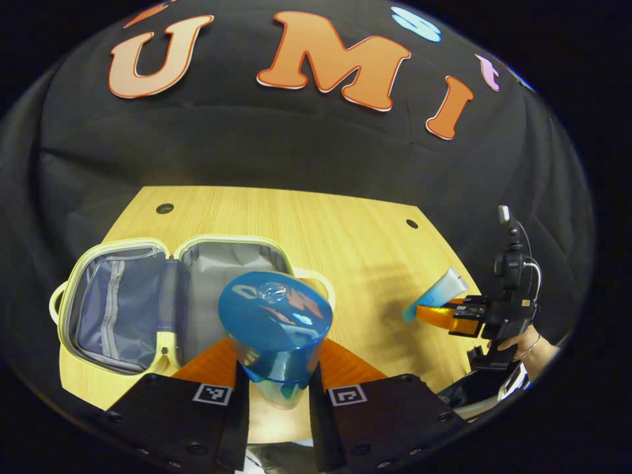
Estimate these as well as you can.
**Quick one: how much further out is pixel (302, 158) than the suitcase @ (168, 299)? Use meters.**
0.352

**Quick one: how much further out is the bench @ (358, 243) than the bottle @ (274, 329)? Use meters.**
0.543

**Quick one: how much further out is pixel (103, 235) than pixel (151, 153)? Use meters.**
0.103

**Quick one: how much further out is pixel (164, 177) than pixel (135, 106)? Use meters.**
0.224

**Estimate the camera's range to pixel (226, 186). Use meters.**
0.661

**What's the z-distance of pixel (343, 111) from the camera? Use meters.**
0.488

